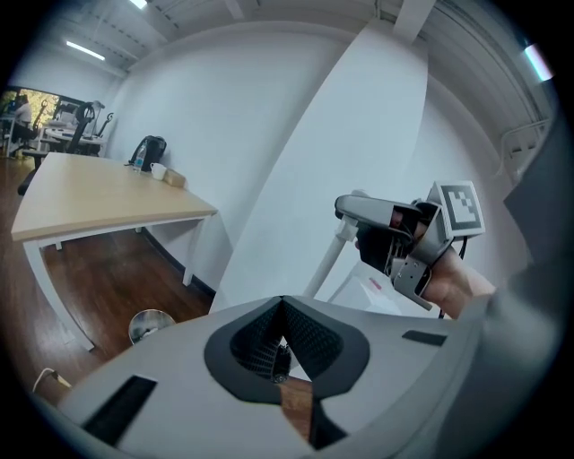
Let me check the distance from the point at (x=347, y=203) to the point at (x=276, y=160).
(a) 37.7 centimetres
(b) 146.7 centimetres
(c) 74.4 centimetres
(c)
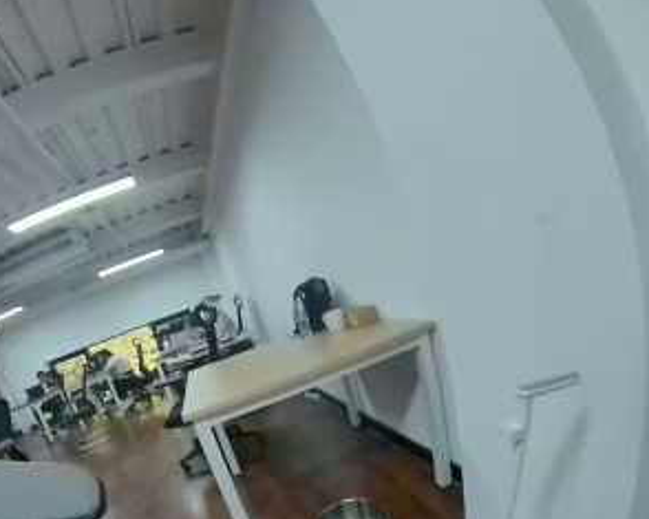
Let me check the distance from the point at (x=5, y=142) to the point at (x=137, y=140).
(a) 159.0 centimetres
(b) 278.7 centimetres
(a)
